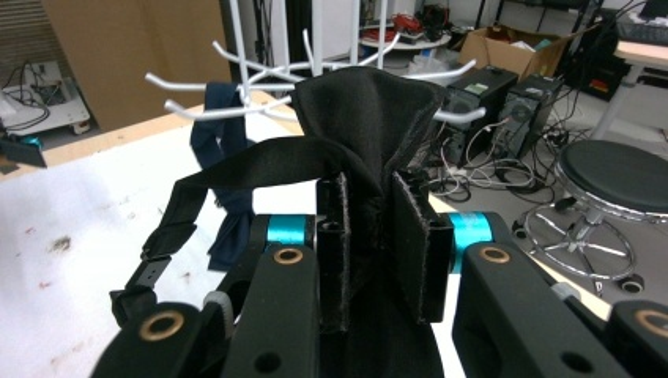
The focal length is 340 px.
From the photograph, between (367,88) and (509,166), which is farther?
(509,166)

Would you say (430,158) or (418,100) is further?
(430,158)

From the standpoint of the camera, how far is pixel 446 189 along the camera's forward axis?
150.6cm

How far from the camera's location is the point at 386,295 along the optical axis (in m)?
0.084

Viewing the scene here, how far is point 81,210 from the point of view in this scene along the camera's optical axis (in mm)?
423

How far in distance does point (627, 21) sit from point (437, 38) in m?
1.739

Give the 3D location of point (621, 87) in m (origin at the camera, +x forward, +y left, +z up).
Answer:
(1.332, -1.127, 0.396)

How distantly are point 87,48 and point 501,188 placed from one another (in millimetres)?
1988

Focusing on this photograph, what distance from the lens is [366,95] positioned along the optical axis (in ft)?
0.291

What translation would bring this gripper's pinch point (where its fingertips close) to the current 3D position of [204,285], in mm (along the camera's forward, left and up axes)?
(230, 139, -91)

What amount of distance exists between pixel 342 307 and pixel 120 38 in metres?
1.992

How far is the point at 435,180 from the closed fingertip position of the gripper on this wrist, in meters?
1.473

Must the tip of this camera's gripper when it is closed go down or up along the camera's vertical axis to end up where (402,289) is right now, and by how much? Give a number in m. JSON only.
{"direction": "down", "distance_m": 0.018}

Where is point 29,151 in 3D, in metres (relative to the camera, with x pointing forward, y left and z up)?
(0.332, 0.298, 0.035)

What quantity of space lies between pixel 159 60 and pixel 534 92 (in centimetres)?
182.6

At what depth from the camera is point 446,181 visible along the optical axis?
1546mm

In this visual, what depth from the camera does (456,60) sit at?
2721 millimetres

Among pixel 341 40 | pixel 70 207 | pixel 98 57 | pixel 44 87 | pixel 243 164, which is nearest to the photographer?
pixel 243 164

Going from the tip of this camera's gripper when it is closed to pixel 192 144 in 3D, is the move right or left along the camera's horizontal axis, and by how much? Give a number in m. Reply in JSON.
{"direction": "left", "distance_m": 0.097}

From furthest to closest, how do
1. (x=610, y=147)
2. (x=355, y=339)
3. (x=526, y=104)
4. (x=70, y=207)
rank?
(x=526, y=104)
(x=610, y=147)
(x=70, y=207)
(x=355, y=339)

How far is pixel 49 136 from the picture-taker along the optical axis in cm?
171.1

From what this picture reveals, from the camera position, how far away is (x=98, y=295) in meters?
0.331

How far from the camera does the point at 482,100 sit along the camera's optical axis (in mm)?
1405

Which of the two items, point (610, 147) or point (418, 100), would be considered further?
point (610, 147)

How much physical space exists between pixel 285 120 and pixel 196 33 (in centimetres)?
155.5

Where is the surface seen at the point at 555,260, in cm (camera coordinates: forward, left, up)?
(115.9, -75.5, -24.7)

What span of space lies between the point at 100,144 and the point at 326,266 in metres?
0.631
